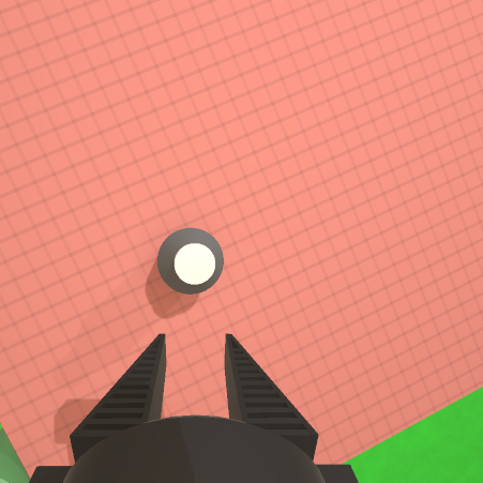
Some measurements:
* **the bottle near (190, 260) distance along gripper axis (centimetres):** 9.3
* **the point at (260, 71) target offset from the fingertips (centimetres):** right: 7.5, then up: 15.6, then forward: 29.1
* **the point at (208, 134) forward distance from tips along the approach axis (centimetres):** 26.1
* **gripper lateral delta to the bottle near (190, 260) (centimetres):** left: 0.4
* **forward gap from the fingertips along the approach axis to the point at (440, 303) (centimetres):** 22.1
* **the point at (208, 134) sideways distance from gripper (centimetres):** right: 1.4
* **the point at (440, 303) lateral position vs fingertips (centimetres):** right: 30.7
